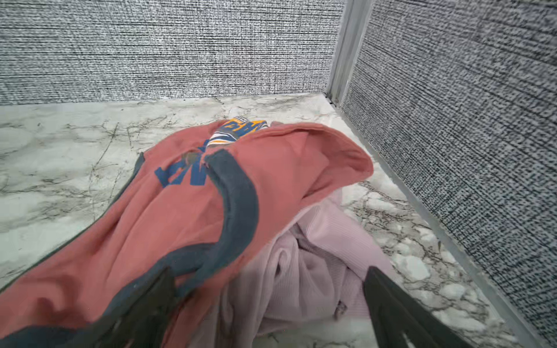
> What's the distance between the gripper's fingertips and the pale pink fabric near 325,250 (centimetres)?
7.7 cm.
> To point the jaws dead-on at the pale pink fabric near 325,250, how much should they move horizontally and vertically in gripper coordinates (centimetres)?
Right by 4.5 cm / down by 3.8 cm.
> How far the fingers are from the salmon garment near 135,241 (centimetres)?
9.2 cm.
